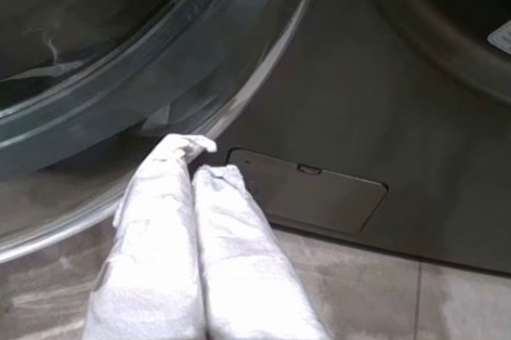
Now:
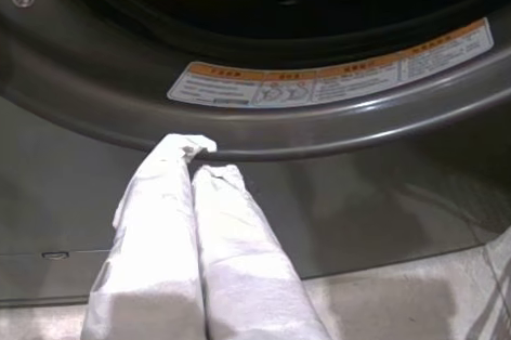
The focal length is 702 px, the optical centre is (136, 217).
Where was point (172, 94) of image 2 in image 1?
[493, 38]
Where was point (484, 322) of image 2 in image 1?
out of view
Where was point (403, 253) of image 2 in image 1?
out of view
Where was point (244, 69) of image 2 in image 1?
out of view
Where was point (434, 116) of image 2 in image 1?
out of view
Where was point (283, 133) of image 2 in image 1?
out of view
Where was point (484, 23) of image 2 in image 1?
out of view
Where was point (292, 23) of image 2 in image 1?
out of view
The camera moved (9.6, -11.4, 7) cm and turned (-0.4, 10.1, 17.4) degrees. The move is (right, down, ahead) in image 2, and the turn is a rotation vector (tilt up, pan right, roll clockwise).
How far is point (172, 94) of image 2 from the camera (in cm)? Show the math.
Match in image 1: (493, 38)
Lens distortion: small
With the camera's turn undone = (493, 38) rotated by (0.4, -10.1, -17.4) degrees = (287, -31)
Shift in y = -31 - 94 = -125 px
Pixels from centre = -31 - 217 = -248 px
Depth = (focal length * move down - pixels from centre * move ahead) / shift = (702 * (-11.4) - (-248) * 7) / (-125) = (-8002.8 - (-1736)) / (-125) = -6266.8 / (-125) = 50.1 cm
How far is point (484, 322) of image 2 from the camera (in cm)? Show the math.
Match in image 1: out of view, so can't triangulate
Depth by eye: about 76.3 cm
